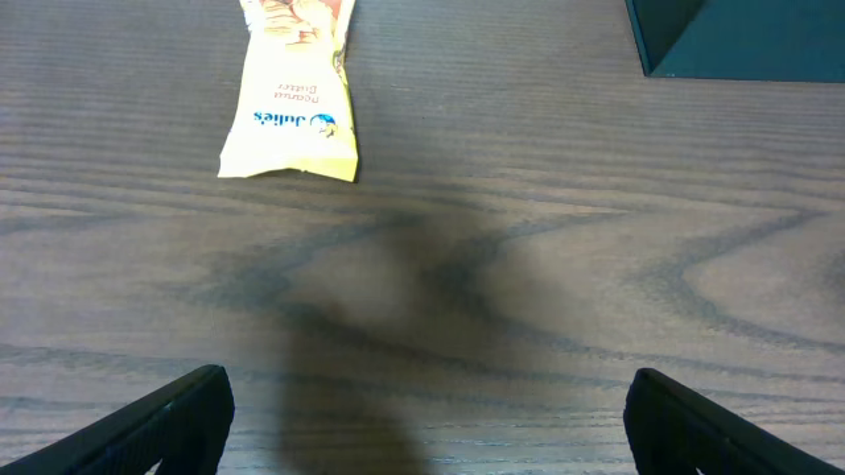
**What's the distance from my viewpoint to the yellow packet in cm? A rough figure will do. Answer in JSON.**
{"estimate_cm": 21}

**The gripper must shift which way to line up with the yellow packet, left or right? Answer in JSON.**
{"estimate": "left"}

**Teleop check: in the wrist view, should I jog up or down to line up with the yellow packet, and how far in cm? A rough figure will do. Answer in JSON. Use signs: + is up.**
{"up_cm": 3}

